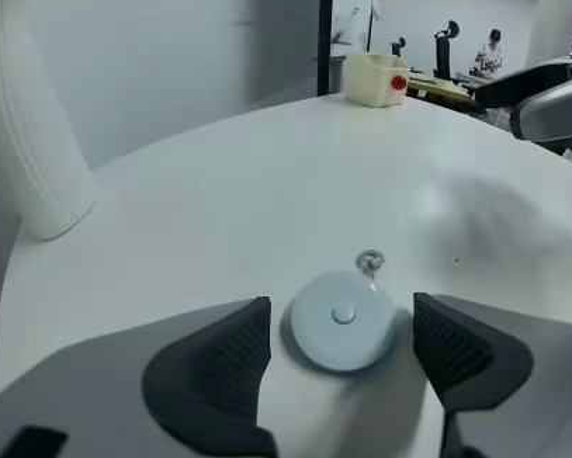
Point to a small round pale tape measure, then give the depth in meters. It may not be in the frame, in which case answer 'absent'.
column 342, row 321, 0.089 m
